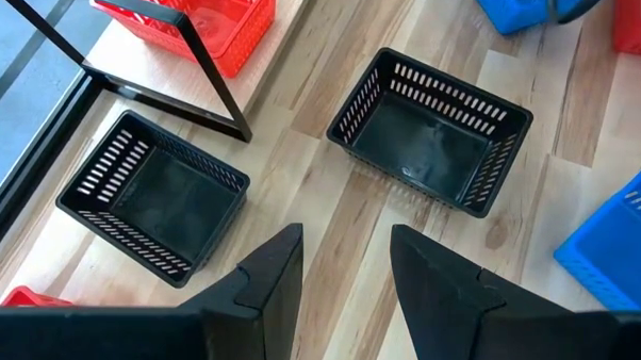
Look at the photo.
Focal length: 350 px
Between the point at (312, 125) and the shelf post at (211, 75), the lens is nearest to the shelf post at (211, 75).
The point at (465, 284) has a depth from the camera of 6.6 cm.
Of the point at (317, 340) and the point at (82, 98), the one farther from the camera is the point at (82, 98).
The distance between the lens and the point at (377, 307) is 32.7 cm.
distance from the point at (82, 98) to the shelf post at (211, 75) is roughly 24.3 cm
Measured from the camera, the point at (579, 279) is 31.2 cm away.
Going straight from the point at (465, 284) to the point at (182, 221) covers 34.5 cm.
